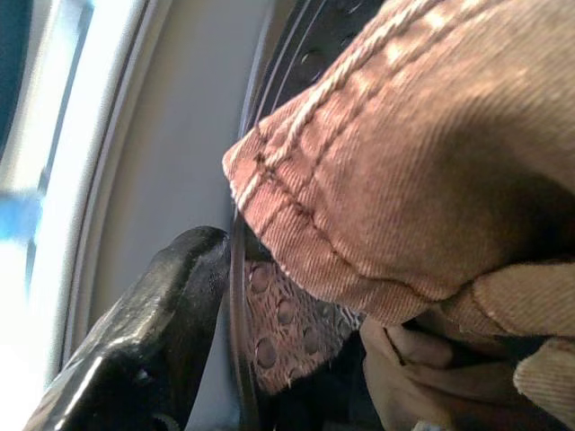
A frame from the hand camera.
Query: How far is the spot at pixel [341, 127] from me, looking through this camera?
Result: 6.8 cm
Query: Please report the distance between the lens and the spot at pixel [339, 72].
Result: 7.0 cm
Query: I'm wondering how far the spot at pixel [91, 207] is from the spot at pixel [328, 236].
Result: 9.5 cm
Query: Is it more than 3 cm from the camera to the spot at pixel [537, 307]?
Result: Yes
